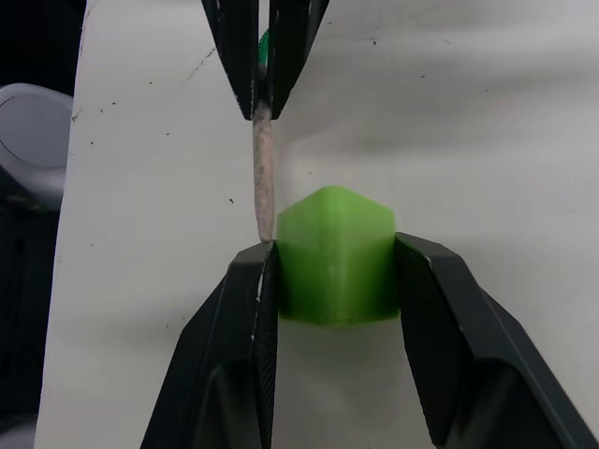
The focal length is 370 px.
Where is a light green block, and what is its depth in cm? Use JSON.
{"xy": [335, 236], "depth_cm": 7.8}
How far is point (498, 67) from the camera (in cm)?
11.5
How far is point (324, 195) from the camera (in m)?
0.082
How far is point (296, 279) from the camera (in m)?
0.084
